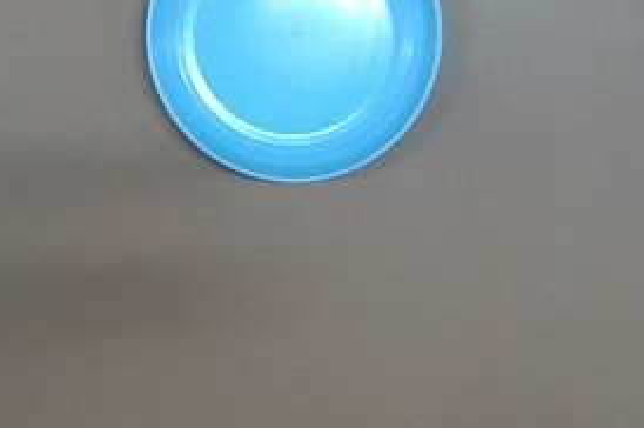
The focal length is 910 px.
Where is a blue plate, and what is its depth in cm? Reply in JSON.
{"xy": [292, 31], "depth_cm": 62.9}
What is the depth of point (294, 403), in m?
0.662
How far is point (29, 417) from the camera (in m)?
0.667
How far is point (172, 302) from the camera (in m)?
0.656
